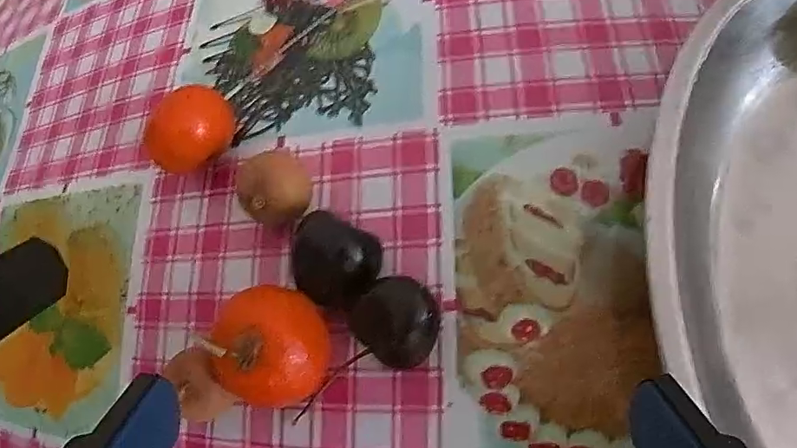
[request] What is the 3D position of the stemmed tangerine relative to the camera, given as x, y, z in cm with axes x right, y down, z forward?
[reply] (-3.7, 3.2, 14.1)
[request] Tell me the coordinates of the kiwi in the camera's frame of reference, where the axes are x right, y down, z forward, in cm.
[reply] (-4.1, -1.2, 16.7)
